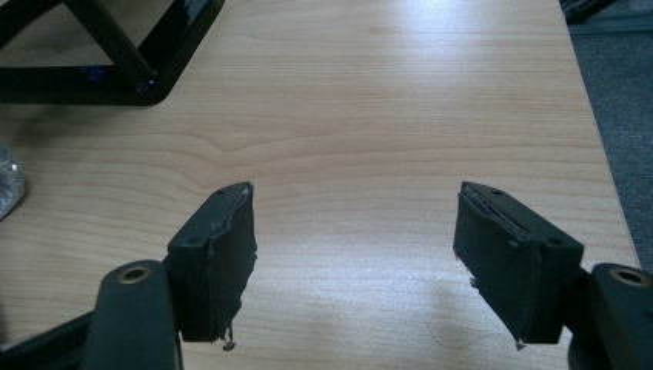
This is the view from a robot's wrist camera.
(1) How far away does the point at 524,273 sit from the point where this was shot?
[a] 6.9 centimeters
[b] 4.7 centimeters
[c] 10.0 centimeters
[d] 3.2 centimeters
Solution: a
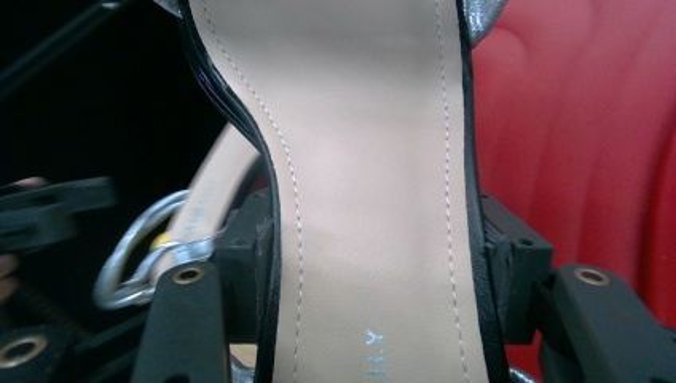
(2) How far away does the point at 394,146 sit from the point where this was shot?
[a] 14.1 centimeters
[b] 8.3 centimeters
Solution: b
